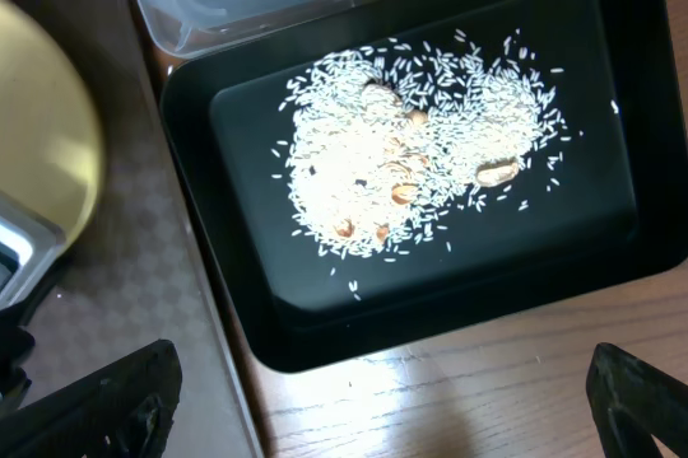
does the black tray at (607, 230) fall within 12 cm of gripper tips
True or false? False
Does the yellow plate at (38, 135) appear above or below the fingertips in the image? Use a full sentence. The yellow plate at (38, 135) appears above the fingertips in the image.
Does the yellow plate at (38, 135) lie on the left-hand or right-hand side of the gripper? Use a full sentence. In the photo, the yellow plate at (38, 135) is found to the left of the gripper.
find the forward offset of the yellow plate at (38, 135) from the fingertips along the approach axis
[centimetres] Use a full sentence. Only counting the approach direction, the yellow plate at (38, 135) is forward of the fingertip plane by 18.5 cm.
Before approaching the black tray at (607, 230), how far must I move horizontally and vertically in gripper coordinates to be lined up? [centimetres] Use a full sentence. To center the black tray at (607, 230) on the tool axis, the gripper moves 15.1 cm to the right and 4.5 cm down.
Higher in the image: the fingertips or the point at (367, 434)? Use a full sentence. The fingertips are higher in the image.
